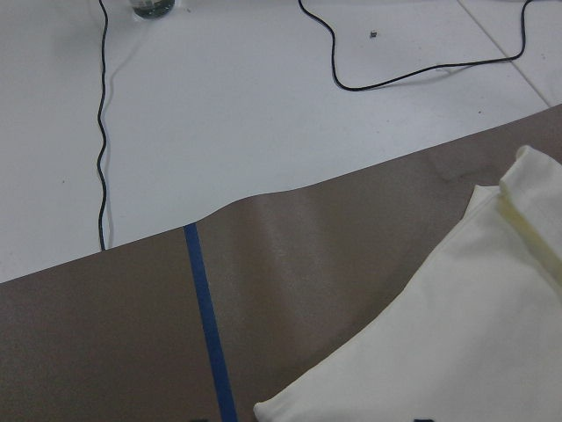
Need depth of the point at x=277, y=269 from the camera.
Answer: The point at x=277, y=269 sits about 0.301 m away.
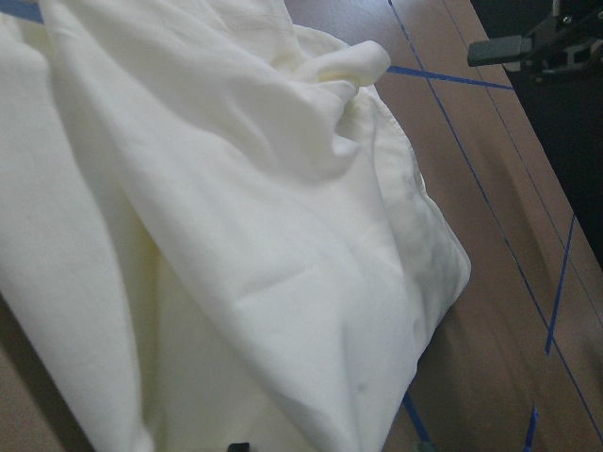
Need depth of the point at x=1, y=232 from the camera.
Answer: The point at x=1, y=232 sits about 0.132 m away.
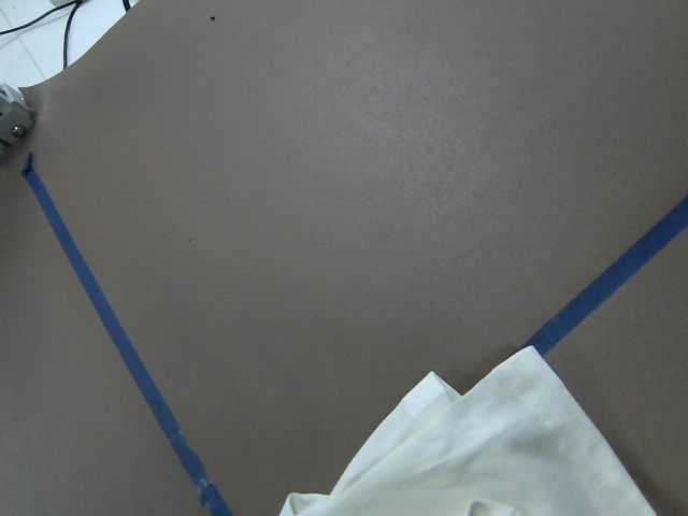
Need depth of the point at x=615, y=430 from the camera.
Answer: The point at x=615, y=430 sits about 0.217 m away.
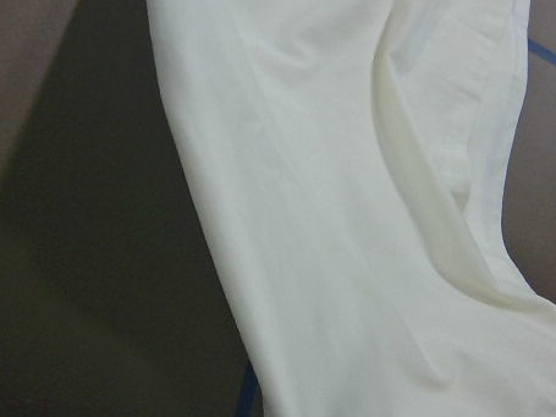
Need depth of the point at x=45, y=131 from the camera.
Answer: The point at x=45, y=131 sits about 0.297 m away.
